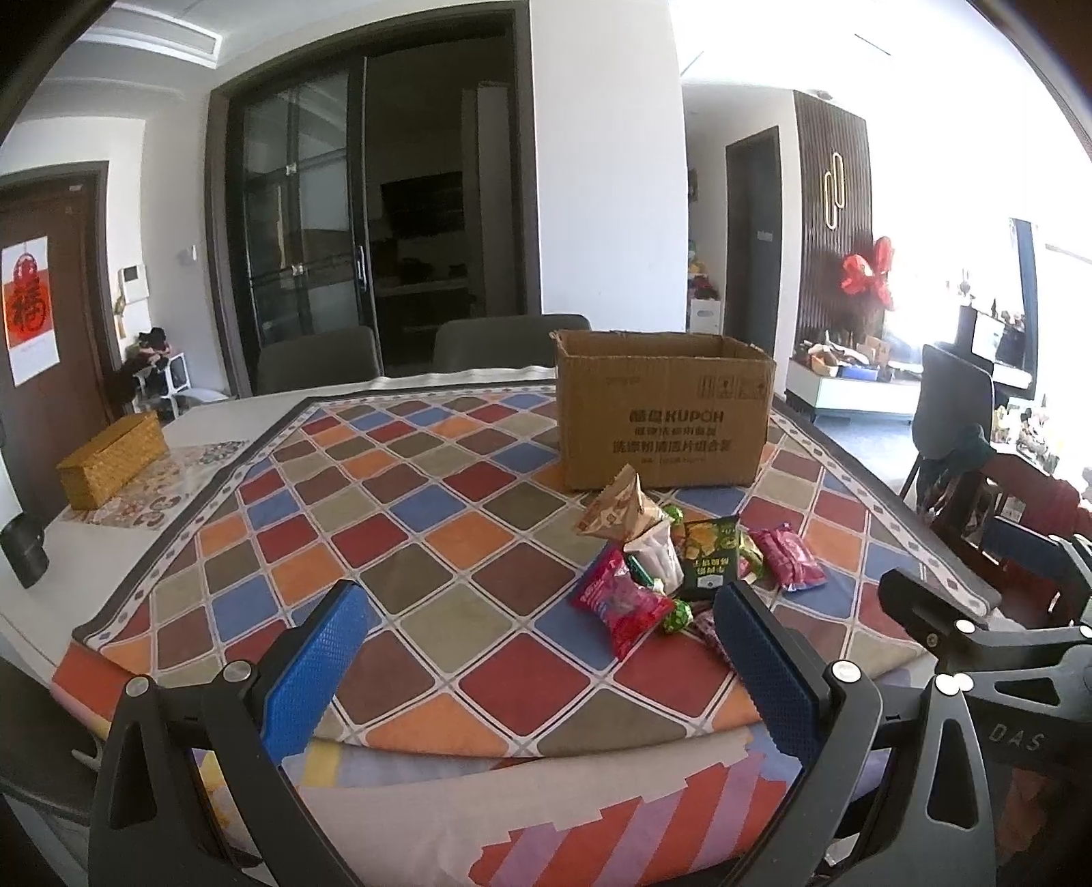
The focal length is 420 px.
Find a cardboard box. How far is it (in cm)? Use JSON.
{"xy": [673, 404], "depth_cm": 40.3}
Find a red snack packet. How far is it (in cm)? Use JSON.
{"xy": [627, 608], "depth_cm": 27.4}
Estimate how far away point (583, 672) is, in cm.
26.2
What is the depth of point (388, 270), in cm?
326.7
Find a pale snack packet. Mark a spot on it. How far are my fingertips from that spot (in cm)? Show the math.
Where the fingertips would meet: at (540, 574), depth ~ 13.1 cm
Pale snack packet: at (620, 512), depth ~ 31.0 cm
Ahead = object depth - fingertip depth = 31.0 - 13.1 = 17.9 cm
Right of the fingertips ~ 5.9 cm
Down from the fingertips ~ 0.1 cm
Straight-line distance = sqrt(ahead**2 + right**2 + down**2) = sqrt(17.9**2 + 5.9**2 + 0.1**2) = 18.8 cm
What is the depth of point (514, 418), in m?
0.658
